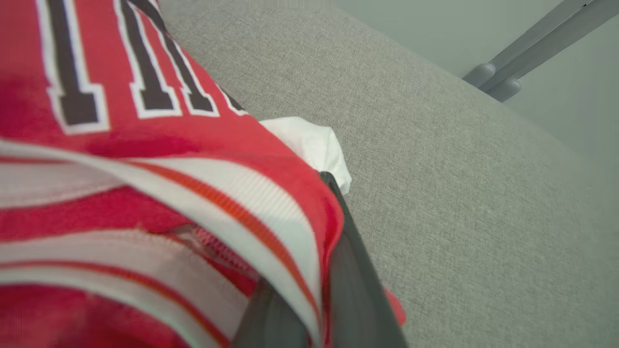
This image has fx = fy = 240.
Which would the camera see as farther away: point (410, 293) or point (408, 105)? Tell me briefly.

I think point (408, 105).

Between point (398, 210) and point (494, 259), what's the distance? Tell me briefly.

Close to 77 millimetres.

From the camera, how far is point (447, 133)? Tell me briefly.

It's 189 millimetres away.

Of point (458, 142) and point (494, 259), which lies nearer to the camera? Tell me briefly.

I'd say point (494, 259).

